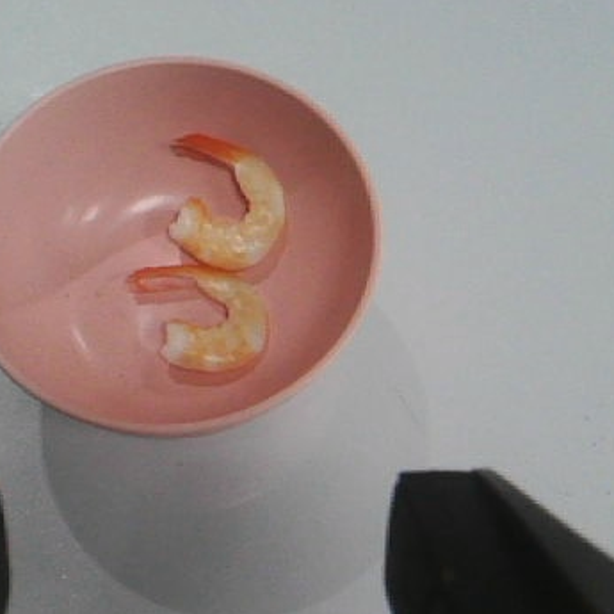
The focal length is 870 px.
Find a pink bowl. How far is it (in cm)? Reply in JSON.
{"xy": [73, 198], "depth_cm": 32.2}
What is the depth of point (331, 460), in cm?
30.4
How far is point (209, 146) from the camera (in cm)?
32.5
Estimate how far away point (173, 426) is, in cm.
24.8
